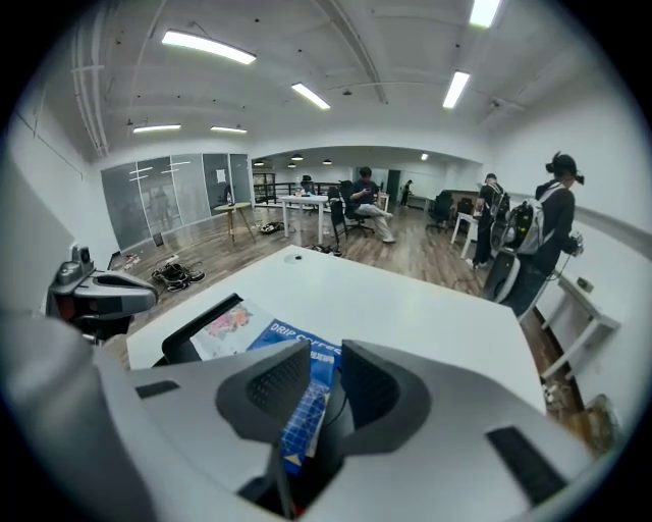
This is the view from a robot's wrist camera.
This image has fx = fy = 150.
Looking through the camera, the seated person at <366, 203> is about 2.61 m away.
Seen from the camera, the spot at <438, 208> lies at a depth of 3.61 m.
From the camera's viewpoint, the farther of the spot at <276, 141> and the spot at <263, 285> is the spot at <276, 141>.
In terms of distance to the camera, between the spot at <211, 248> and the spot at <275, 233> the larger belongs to the spot at <275, 233>.
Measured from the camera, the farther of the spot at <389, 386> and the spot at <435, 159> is the spot at <435, 159>.
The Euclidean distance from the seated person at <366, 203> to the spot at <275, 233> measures 1.84 m.
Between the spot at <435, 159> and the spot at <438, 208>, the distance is 1.49 m.
